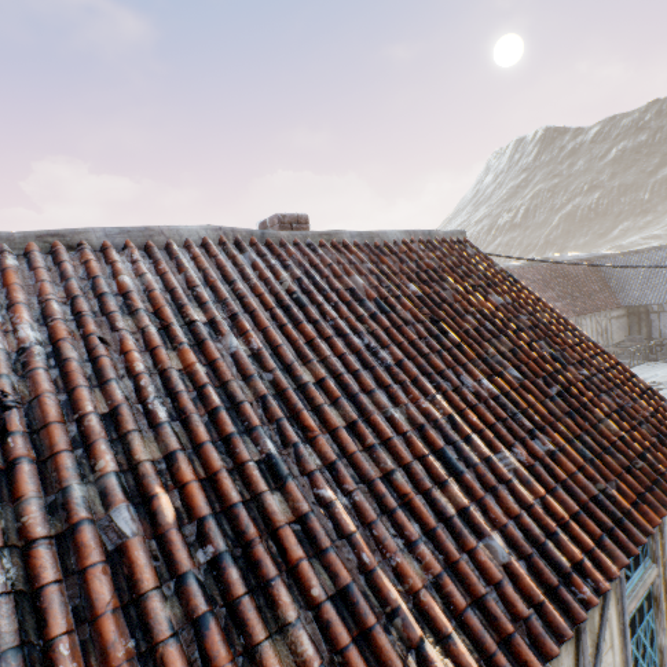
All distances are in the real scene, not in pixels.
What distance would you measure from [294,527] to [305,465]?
0.41 m

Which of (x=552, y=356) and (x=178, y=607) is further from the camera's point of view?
(x=552, y=356)

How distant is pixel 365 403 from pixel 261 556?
4.78 ft

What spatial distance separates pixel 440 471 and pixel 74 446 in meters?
2.41

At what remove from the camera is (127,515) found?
2214mm

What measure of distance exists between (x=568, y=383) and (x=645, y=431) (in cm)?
90

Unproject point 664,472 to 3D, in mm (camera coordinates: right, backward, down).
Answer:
(3149, -4279, 1326)

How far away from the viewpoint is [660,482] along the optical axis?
163 inches

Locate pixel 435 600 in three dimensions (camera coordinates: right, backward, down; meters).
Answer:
(0.59, -2.54, 1.54)

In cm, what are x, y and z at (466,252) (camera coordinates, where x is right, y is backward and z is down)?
(202, -681, -123)

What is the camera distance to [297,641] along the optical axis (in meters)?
2.09

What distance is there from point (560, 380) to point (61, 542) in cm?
476

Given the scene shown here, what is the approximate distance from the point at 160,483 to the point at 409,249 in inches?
186

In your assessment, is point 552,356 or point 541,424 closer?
point 541,424

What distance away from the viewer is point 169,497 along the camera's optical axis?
2415 millimetres

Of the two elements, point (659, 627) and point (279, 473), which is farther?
point (659, 627)

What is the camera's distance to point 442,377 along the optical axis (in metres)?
4.20

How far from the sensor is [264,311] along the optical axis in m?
3.95

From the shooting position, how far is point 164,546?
220 cm

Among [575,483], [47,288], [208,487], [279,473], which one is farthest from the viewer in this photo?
[575,483]

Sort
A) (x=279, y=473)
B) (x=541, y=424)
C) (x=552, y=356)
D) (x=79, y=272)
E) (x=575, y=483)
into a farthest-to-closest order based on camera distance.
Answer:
1. (x=552, y=356)
2. (x=541, y=424)
3. (x=575, y=483)
4. (x=79, y=272)
5. (x=279, y=473)

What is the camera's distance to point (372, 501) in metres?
2.88

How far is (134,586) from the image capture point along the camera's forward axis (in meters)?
2.02
